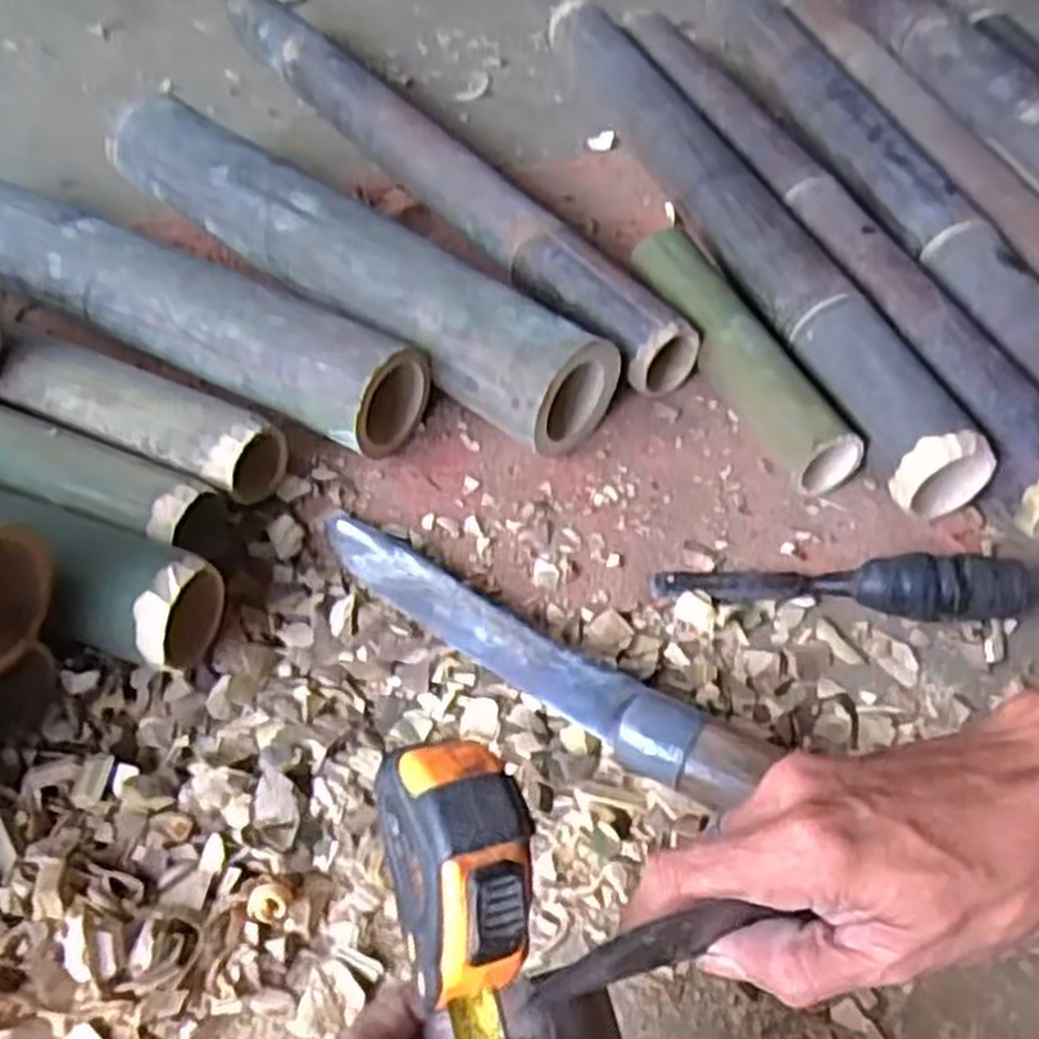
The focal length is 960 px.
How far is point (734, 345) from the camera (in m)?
0.631
